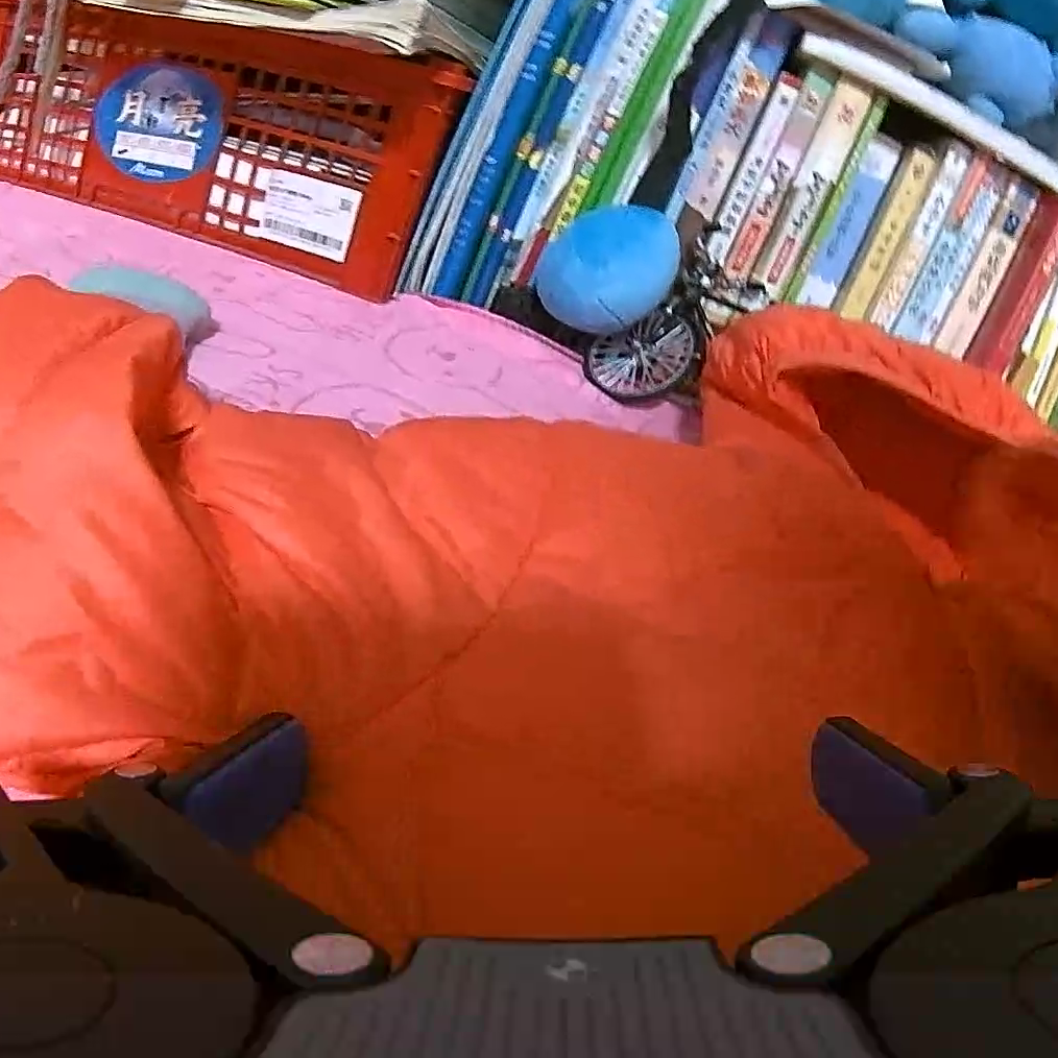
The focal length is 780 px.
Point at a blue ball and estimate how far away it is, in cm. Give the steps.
Position in the image: (609, 265)
Opposite edges: (570, 223), (649, 310)
Size in pixels = sqrt((649 - 570)^2 + (310 - 223)^2) = 118 px
Physical size: about 6.1 cm
Depth = focal length * physical size / size in pixels = 780 * 6.1 / 118 = 40.3 cm
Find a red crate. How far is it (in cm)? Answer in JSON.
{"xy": [202, 136], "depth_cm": 37.7}
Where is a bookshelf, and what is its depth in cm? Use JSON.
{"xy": [881, 209], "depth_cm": 42.1}
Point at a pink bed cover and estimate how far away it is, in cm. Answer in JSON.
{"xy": [318, 333], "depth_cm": 34.6}
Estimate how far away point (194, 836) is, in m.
0.075
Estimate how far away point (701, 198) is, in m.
0.415
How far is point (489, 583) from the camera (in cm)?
19.4
